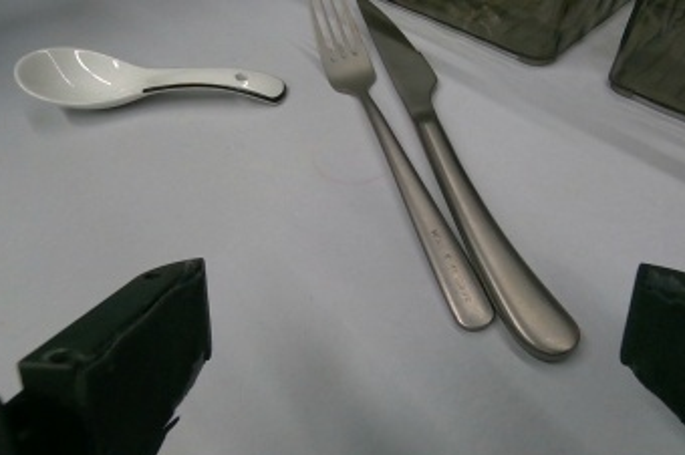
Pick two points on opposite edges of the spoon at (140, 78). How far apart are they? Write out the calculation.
Actual span ≈ 12.6 cm
Edges: (15, 78), (275, 78)
Span in pixels = 275 − 15 = 260 px
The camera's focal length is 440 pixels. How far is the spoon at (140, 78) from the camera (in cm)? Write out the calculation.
Distance = focal length × actual span ÷ span in pixels = 440 × 12.6 ÷ 260 = 21.3 cm
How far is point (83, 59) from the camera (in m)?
0.226
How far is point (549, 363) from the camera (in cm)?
12.6
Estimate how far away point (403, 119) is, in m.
0.195
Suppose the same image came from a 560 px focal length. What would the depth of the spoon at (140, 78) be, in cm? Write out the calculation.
Distance = focal length × actual span ÷ span in pixels = 560 × 12.6 ÷ 260 = 27.1 cm
